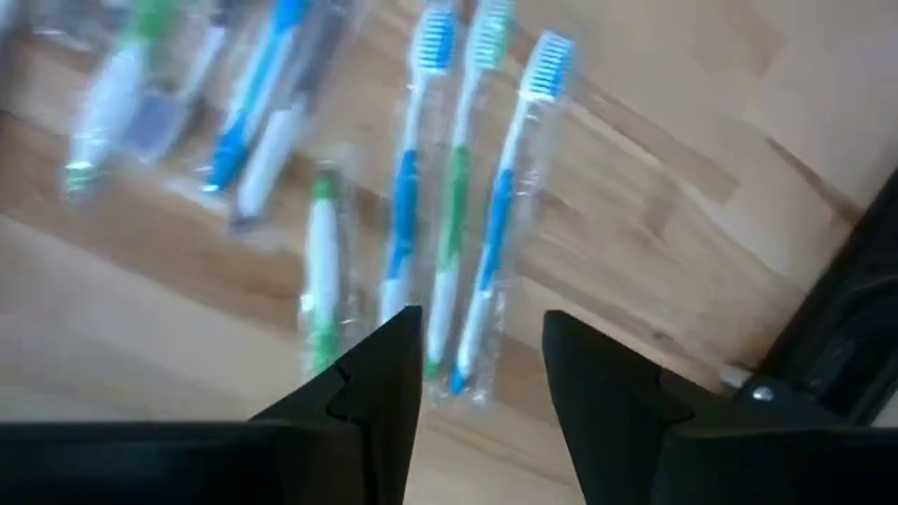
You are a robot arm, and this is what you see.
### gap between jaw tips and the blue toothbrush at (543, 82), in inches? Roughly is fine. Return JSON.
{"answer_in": 6}

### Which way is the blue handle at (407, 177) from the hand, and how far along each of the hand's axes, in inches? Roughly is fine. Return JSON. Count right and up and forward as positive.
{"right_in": -1, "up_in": 1, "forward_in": 5}

